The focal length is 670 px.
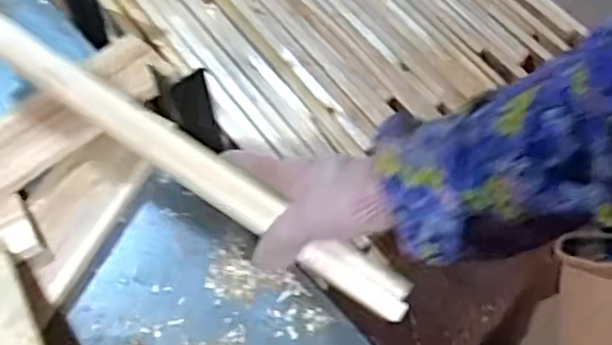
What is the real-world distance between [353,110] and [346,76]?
88 mm

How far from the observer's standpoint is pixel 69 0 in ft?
2.479

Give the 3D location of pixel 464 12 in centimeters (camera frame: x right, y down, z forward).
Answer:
(23.2, -23.3, 95.1)

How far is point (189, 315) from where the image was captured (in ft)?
1.995

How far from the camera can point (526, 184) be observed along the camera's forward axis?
1.456 feet

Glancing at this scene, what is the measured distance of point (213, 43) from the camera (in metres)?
0.827

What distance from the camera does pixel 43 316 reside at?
0.591 meters

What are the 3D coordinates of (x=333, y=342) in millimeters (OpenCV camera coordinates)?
(25, 145, 597)

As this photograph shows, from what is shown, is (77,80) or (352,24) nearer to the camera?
(77,80)

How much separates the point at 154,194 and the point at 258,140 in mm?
163

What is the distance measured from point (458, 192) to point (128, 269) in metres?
0.315

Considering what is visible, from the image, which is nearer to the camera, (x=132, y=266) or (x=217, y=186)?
(x=217, y=186)

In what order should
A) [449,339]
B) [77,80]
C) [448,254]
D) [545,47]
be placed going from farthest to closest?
[449,339] → [545,47] → [77,80] → [448,254]

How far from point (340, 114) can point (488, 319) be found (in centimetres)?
61.8

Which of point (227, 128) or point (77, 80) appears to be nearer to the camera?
point (77, 80)

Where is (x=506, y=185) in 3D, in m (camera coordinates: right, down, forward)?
(0.137, 0.009, 0.457)

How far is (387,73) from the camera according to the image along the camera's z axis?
0.903 meters

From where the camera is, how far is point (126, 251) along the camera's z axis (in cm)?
63.1

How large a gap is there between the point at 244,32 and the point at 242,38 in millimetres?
10

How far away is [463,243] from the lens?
500 millimetres

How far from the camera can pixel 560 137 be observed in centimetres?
42.4

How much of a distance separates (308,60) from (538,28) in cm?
34.7

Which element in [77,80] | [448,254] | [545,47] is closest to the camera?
[448,254]
